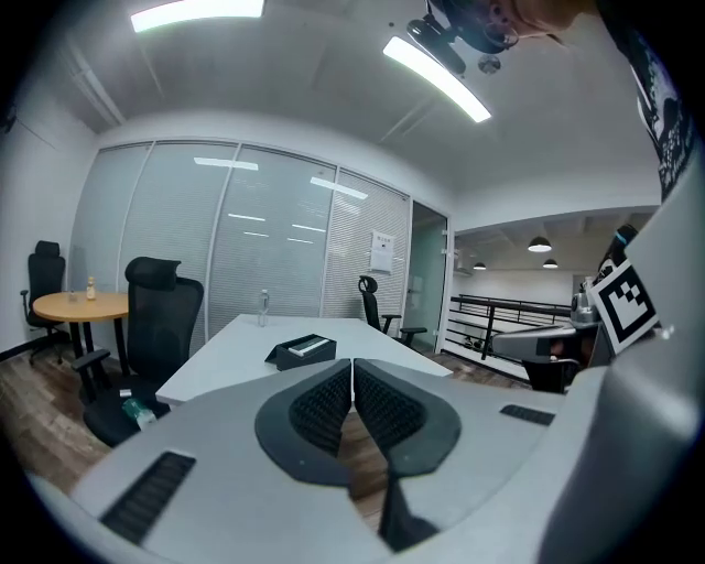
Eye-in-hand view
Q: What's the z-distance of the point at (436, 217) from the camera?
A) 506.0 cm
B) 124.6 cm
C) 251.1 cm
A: C
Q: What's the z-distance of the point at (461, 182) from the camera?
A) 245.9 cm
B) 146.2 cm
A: A
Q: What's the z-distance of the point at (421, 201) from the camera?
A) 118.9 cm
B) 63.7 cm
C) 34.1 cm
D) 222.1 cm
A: D
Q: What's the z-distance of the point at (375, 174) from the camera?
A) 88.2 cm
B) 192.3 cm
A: B
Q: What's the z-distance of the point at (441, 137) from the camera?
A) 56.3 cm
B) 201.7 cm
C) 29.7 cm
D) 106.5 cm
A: B
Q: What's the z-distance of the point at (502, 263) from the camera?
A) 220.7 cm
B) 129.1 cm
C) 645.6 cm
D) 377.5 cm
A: D
